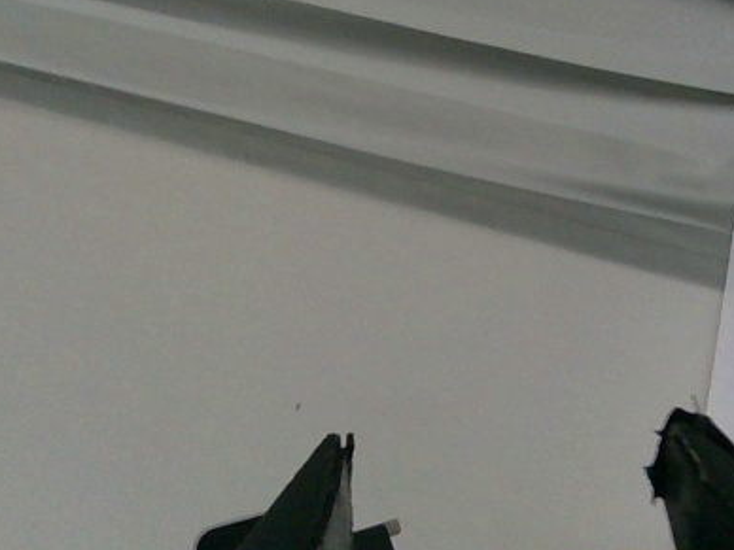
The estimated depth of the spot at (303, 399) from the camera is 83.0cm.
Seen from the camera, the spot at (97, 138) lies at a depth of 89.7cm.
The depth of the spot at (545, 395) is 81.1cm.
The spot at (356, 275) lies at roughly 85.1cm from the camera.
